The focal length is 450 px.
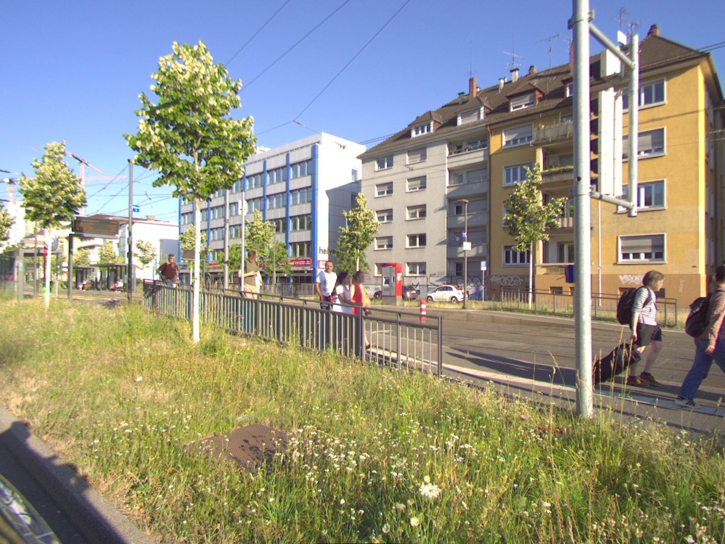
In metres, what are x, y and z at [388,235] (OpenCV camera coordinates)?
(2.68, -3.76, 47.07)

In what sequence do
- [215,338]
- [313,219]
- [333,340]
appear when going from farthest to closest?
[313,219], [215,338], [333,340]

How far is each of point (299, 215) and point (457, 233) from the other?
22120 millimetres

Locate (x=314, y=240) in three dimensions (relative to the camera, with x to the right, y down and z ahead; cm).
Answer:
(-579, -364, 5459)

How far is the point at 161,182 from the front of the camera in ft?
24.6

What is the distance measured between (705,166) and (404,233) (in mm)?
24550

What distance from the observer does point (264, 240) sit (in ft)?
105

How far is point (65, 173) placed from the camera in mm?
14717

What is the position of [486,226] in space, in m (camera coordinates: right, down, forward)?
(10.96, -3.86, 39.80)

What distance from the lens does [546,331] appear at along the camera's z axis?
13.3 metres

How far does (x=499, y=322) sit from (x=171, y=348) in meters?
10.8

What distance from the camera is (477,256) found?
40.0m

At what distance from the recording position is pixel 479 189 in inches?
1577

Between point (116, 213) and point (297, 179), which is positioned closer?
point (116, 213)

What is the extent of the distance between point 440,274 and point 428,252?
2.42 m

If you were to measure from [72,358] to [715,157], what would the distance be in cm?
4161

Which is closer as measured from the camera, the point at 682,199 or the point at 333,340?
the point at 333,340

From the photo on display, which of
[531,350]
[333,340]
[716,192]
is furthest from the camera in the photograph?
[716,192]

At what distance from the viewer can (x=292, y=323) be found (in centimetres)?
815

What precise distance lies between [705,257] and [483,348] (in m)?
27.5

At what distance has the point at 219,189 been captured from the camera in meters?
8.47

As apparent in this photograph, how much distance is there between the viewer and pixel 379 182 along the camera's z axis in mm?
47975

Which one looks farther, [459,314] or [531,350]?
[459,314]
